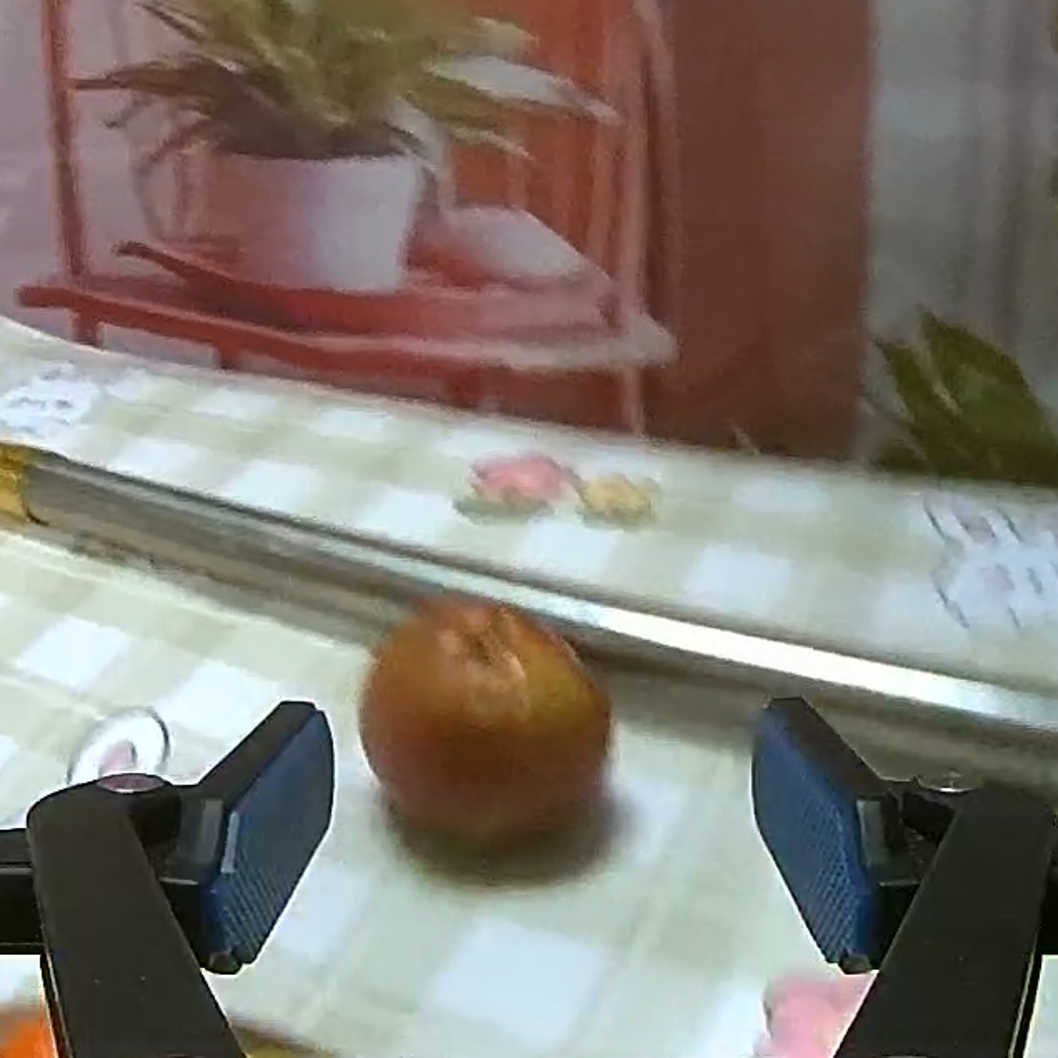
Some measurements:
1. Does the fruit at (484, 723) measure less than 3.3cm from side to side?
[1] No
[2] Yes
1
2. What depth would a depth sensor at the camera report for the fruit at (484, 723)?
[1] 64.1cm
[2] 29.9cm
2
